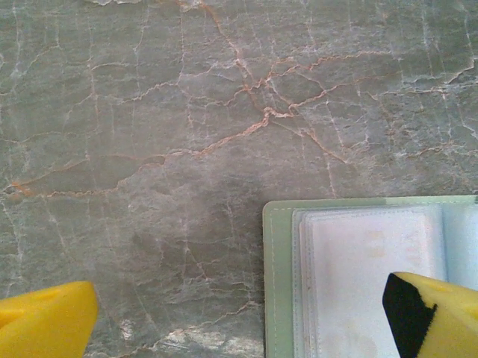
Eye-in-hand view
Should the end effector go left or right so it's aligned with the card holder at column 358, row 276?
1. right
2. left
1
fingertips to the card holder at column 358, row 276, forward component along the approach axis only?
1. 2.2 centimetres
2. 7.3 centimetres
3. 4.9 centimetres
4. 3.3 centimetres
4
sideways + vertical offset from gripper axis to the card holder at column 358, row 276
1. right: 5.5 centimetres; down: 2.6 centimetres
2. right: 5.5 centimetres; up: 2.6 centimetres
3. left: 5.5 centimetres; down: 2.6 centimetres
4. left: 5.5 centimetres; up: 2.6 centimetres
1
